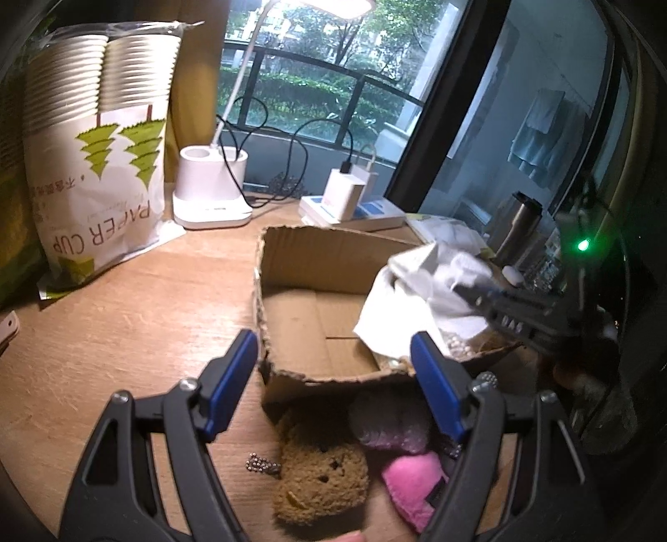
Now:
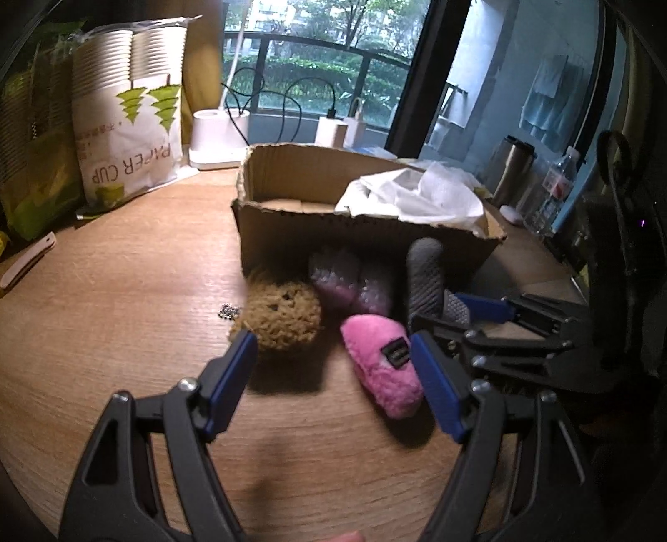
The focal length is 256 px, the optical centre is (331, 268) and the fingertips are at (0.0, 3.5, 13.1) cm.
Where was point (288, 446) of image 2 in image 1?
out of view
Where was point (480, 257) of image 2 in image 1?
[500, 359]
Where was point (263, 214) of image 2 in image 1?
[303, 384]
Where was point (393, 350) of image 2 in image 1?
[434, 495]
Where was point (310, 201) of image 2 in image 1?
[326, 291]
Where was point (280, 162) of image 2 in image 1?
[295, 247]
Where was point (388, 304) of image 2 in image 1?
[427, 441]
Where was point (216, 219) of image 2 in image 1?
[215, 319]
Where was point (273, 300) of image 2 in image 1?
[321, 471]
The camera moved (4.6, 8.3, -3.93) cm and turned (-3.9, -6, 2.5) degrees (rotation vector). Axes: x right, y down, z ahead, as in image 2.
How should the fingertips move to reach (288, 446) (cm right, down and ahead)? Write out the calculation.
Match in image 1: out of view, so can't triangulate
Depth by eye: about 11.6 cm
Right of the camera: about -2.4 cm
Down from the camera: about 9.9 cm
From the fingertips = (right, down, depth) - fingertips = (-2.4, 9.9, 11.6) - (0.0, 3.5, 13.1) = (-2.4, 6.4, -1.5) cm
Is that point where the fingertips would close? no
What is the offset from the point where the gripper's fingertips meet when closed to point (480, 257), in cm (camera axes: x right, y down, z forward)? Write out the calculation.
Match in image 1: (500, 359)
Lens distortion: too large to triangulate
Depth by eye: about 23.7 cm
Right of the camera: about 15.7 cm
Down from the camera: about -1.2 cm
From the fingertips = (right, down, depth) - fingertips = (15.7, -1.2, 23.7) - (0.0, 3.5, 13.1) = (15.7, -4.7, 10.6) cm
Is that point where the fingertips would close? no
